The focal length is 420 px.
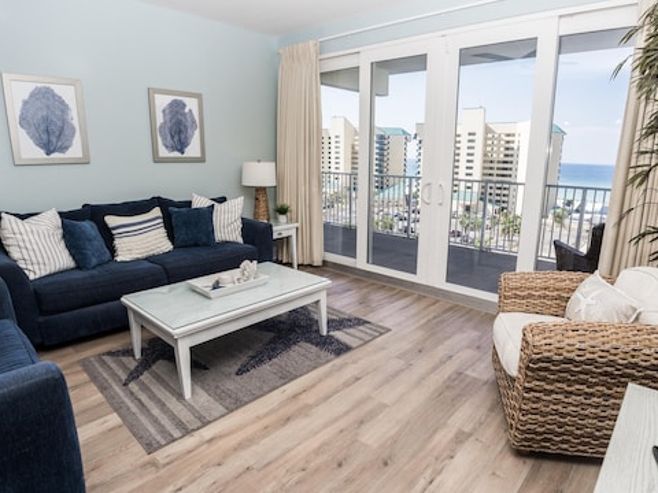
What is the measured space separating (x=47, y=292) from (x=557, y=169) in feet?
14.5

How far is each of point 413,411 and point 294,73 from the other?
3.88 m

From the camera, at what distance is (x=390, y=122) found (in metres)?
4.35

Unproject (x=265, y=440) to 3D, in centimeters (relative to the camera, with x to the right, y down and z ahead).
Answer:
(-30, 93, 205)

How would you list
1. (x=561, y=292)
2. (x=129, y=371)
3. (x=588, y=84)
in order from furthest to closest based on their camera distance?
(x=588, y=84) → (x=129, y=371) → (x=561, y=292)

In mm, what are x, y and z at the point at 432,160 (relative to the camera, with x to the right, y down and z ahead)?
(957, -785, 3769)

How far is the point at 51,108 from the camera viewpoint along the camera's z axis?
3.66 m

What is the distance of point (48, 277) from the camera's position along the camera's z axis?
3.15 m

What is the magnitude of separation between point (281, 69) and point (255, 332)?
3.16m

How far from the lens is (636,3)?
2.53m

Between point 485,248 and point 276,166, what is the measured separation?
111 inches

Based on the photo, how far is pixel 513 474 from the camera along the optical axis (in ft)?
5.76

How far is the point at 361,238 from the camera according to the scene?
4622 mm

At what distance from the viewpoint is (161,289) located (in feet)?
9.62

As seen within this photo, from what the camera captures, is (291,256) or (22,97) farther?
(291,256)

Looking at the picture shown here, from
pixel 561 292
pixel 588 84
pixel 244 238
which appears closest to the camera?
pixel 561 292

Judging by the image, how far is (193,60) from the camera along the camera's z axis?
14.4 feet

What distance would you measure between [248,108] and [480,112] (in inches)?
104

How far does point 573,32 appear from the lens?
9.35 ft

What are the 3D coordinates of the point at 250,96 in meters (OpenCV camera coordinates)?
(-0.89, -1.72, 4.91)

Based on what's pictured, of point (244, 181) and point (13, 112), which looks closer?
point (13, 112)

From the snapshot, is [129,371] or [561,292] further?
[129,371]

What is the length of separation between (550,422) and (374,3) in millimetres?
3671
